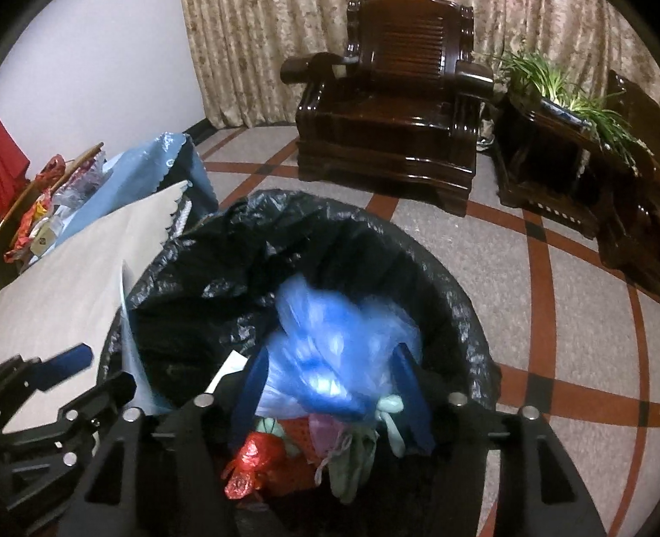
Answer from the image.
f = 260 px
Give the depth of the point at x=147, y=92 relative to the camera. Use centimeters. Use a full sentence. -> From the lens, the point at x=147, y=92 is about 139.9 centimeters away.
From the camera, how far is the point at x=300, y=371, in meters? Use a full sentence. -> Relative to the camera, the point at x=300, y=371 sits at a depth of 0.144 meters.
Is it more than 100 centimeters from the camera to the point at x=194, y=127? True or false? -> True.
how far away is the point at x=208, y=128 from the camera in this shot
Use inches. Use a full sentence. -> Seen from the camera, the point at x=208, y=128 lies at a depth of 84.6 inches.
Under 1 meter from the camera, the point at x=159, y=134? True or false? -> False.
